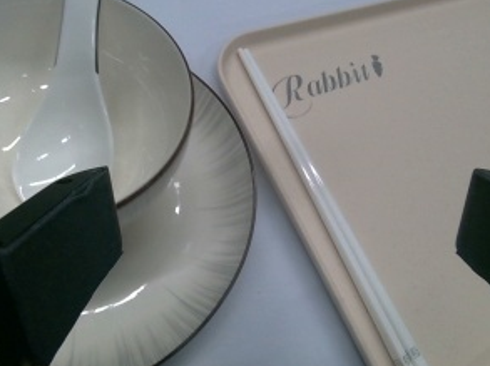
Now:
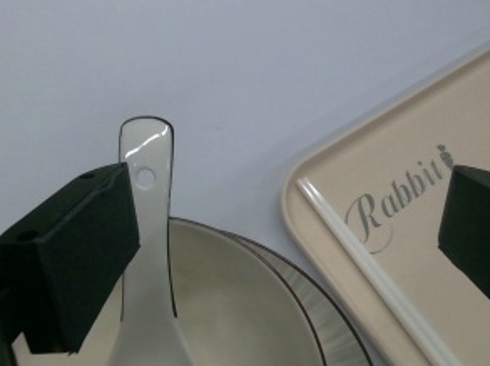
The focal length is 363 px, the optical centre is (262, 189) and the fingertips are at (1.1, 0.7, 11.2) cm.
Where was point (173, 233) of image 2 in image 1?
[105, 6]
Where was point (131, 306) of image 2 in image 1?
[63, 57]
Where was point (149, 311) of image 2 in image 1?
[75, 63]
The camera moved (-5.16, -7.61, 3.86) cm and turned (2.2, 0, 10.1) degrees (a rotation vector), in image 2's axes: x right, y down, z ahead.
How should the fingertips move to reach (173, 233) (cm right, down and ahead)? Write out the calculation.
In image 1: (105, 6)
Lens distortion: small
Corrected for the turn = (105, 6) rotated by (-2.2, 0, -10.1) degrees = (80, 53)
Shift in y = 53 − 233 = -180 px
Pixels from centre = 53 − 189 = -136 px
Depth = (focal length × move down − pixels from centre × move ahead) ÷ shift = (363 × (-7.61) − (-136) × 3.86) ÷ (-180) = (-2762.43 − (-524.96)) ÷ (-180) = -2237.47 ÷ (-180) = 12.4 cm
Right of the camera = (x − centre x) × depth ÷ focal length = (173 − 262) × 12.4 ÷ 363 = -3.0 cm
Down from the camera = (y − centre y) × depth ÷ focal length = (233 − 189) × 12.4 ÷ 363 = 1.5 cm
From the fingertips = (right, down, depth) − fingertips = (-3.0, 1.5, 12.4) − (1.1, 0.7, 11.2) = (-4.1, 0.8, 1.2) cm
Is that point where the fingertips would close? maybe
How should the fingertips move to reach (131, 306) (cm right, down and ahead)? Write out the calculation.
In image 1: (63, 57)
Lens distortion: small
Corrected for the turn = (63, 57) rotated by (-2.2, 0, -10.1) degrees = (47, 109)
Shift in y = 109 − 306 = -197 px
Pixels from centre = 109 − 189 = -80 px
Depth = (focal length × move down − pixels from centre × move ahead) ÷ shift = (363 × (-7.61) − (-80) × 3.86) ÷ (-197) = (-2762.43 − (-308.8)) ÷ (-197) = -2453.63 ÷ (-197) = 12.5 cm
Right of the camera = (x − centre x) × depth ÷ focal length = (131 − 262) × 12.5 ÷ 363 = -4.5 cm
Down from the camera = (y − centre y) × depth ÷ focal length = (306 − 189) × 12.5 ÷ 363 = 4.0 cm
From the fingertips = (right, down, depth) − fingertips = (-4.5, 4.0, 12.5) − (1.1, 0.7, 11.2) = (-5.6, 3.3, 1.3) cm
Is that point where the fingertips would close? no
